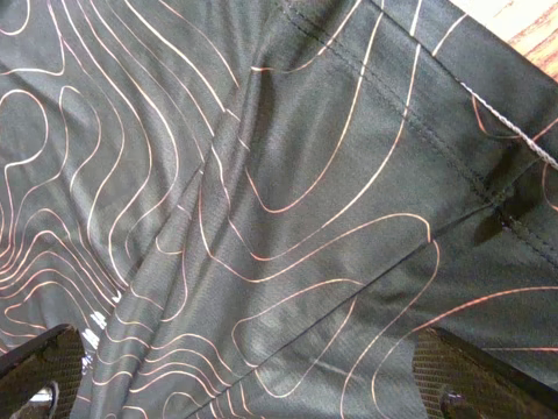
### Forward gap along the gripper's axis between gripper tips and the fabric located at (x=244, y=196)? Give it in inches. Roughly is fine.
3 inches.

